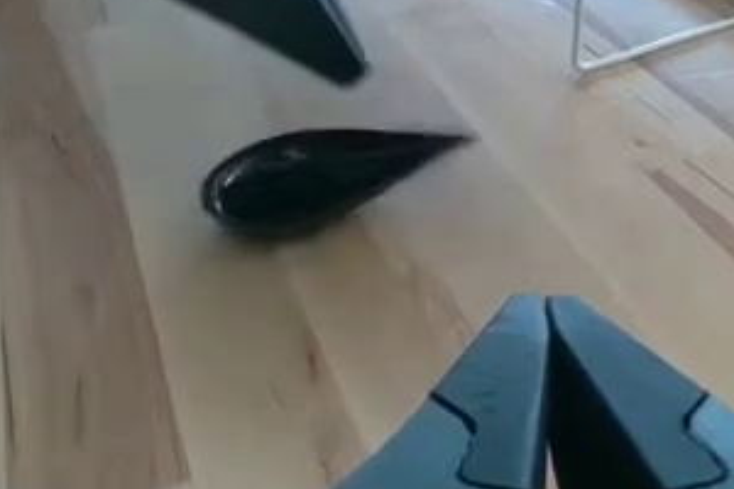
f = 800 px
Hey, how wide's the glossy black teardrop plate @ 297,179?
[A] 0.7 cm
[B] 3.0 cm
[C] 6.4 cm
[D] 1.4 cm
[B]
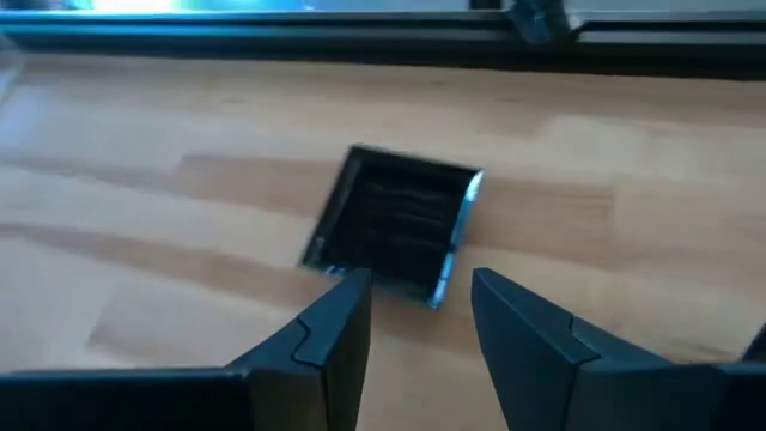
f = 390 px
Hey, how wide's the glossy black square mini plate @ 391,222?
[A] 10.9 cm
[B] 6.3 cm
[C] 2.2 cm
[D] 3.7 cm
[B]
